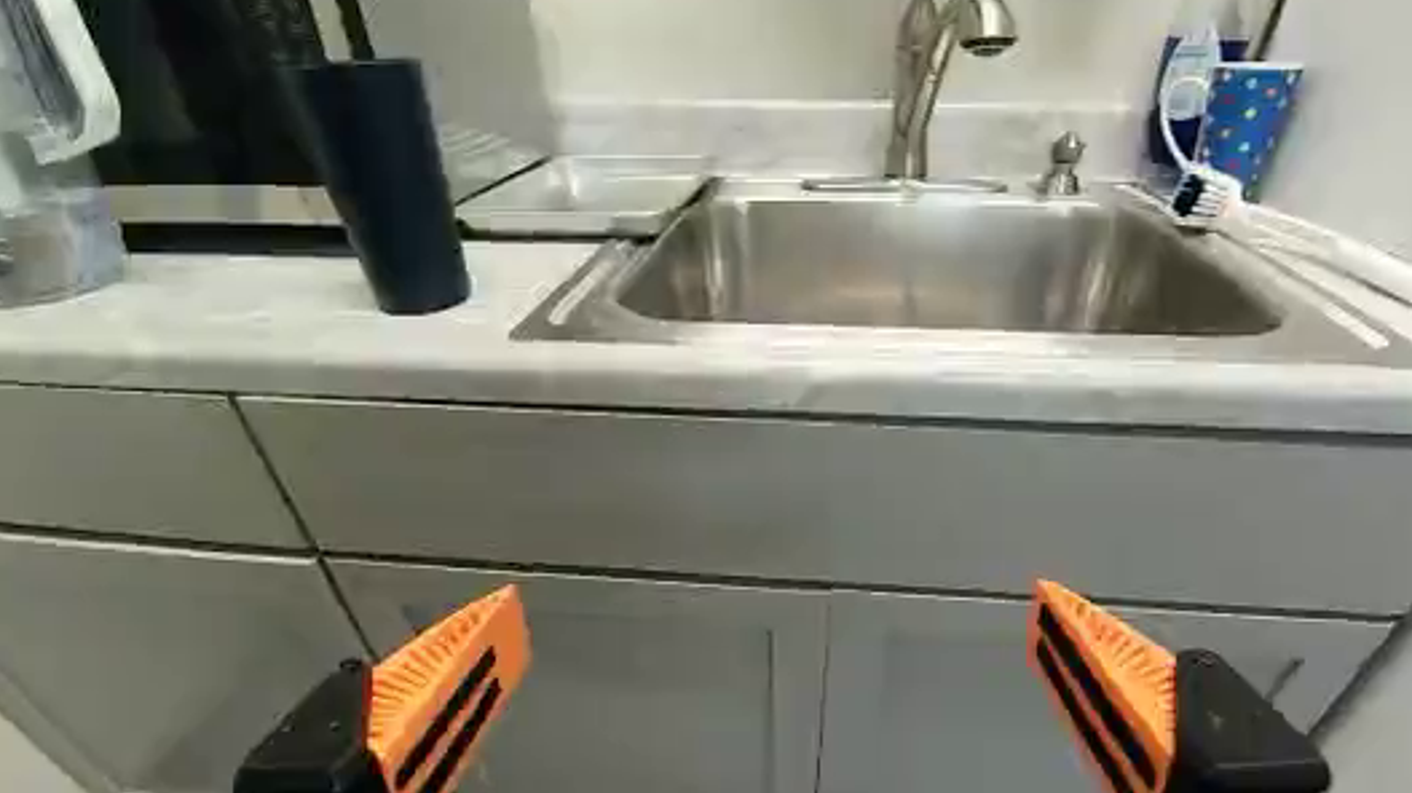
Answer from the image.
How wide does the dark navy cup seen at (387, 188) measure in meters? Leave out the unit. Answer: 0.08
Can you tell me which is farther away, the steel sink seen at (949, 271) or the faucet seen at (923, 70)? Answer: steel sink
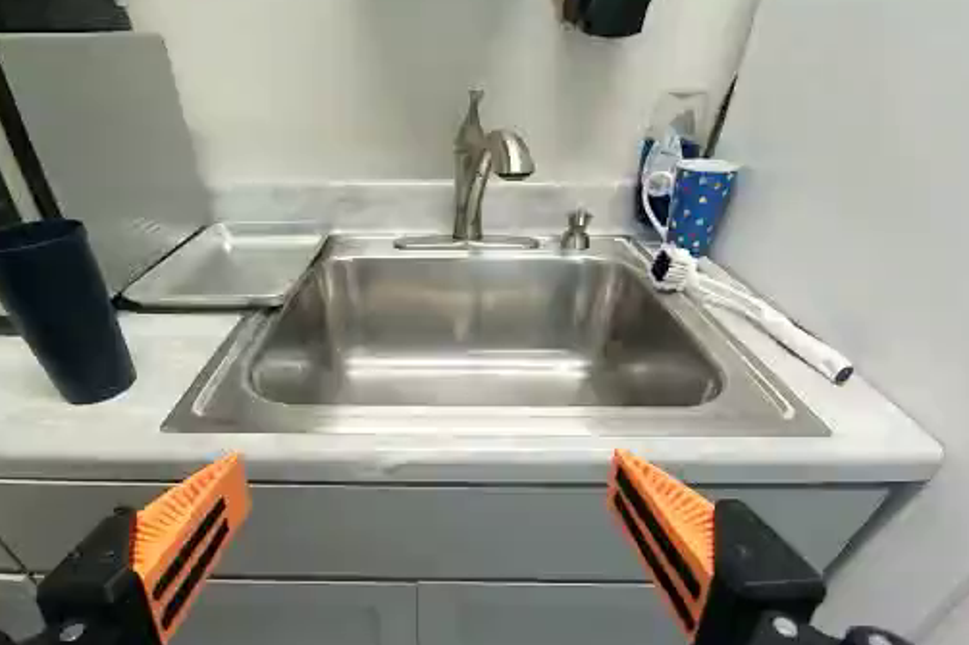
Can you tell me which is farther away, the sink basin seen at (488, 341) or the dark blue cup seen at (56, 312)? Answer: sink basin
